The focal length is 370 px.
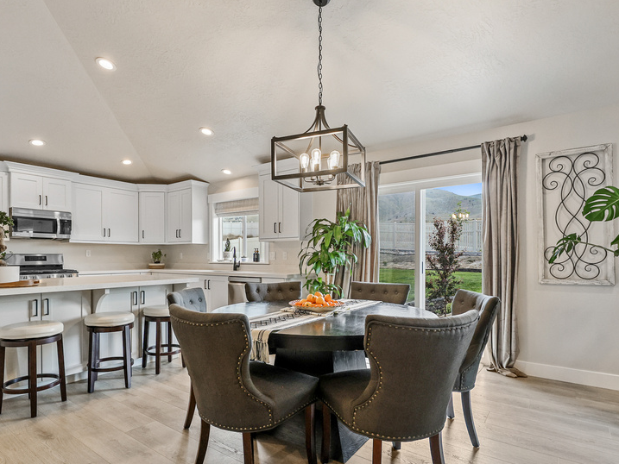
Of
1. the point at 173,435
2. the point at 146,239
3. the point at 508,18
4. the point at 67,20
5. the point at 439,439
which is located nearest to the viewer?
the point at 439,439

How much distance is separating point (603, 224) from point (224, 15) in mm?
3676

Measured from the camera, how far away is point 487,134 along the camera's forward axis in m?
3.97

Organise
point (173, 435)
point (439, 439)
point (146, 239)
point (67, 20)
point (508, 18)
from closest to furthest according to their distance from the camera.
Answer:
point (439, 439) → point (173, 435) → point (508, 18) → point (67, 20) → point (146, 239)

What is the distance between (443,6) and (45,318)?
12.6 ft

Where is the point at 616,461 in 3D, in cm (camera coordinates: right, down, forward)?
(167, 126, 206)

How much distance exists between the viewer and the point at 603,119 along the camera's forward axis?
345 cm

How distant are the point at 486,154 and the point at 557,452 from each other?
2675 millimetres

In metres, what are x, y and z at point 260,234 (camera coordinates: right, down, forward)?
(-0.71, 0.05, 5.17)

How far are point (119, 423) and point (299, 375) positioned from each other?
4.57 feet

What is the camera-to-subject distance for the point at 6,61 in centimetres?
350

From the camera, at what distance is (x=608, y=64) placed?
9.95 feet

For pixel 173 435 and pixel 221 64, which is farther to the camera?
pixel 221 64

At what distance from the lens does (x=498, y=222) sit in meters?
3.76

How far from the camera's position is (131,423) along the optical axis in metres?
2.36

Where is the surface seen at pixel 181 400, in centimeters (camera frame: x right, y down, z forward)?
(-102, 135, 279)

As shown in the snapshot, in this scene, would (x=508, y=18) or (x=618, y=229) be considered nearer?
(x=508, y=18)

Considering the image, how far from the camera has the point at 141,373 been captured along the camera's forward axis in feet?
11.2

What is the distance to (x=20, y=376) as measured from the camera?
2.69m

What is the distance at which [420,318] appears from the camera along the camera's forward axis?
1.37 metres

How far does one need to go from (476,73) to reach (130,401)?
390 cm

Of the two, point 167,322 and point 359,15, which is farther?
point 167,322

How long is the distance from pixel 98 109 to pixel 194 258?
2.84 m
